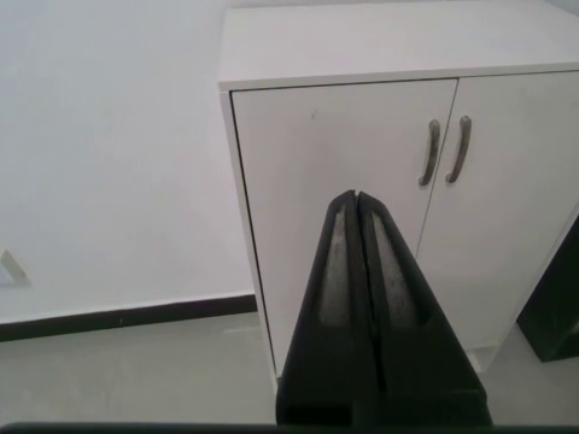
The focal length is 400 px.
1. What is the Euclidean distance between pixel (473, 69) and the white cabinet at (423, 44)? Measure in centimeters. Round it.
Straight line: 7 cm.
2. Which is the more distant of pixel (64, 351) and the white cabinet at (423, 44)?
Pixel (64, 351), by depth.
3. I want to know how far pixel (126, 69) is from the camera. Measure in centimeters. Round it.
About 61 cm.
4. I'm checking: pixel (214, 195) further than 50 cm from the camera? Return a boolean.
True
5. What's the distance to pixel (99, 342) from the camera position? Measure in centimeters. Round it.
98 cm, roughly.
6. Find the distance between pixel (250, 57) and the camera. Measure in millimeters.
Around 388 mm.
